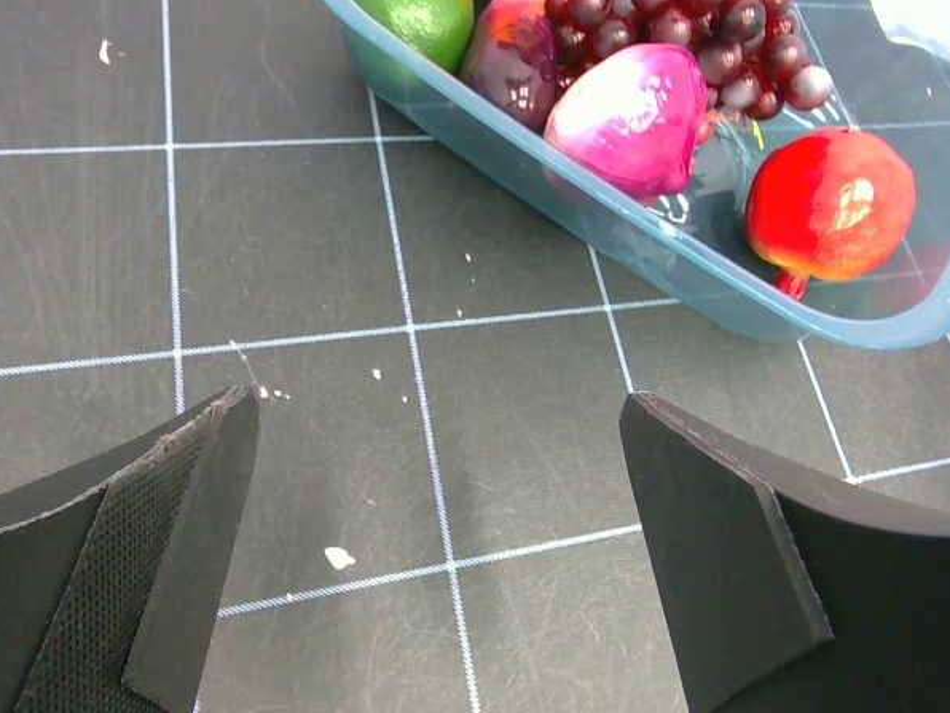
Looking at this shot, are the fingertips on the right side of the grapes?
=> nope
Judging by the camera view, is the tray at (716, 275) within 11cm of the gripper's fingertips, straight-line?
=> nope
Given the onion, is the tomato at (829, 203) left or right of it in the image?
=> right
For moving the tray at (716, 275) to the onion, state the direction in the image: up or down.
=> up
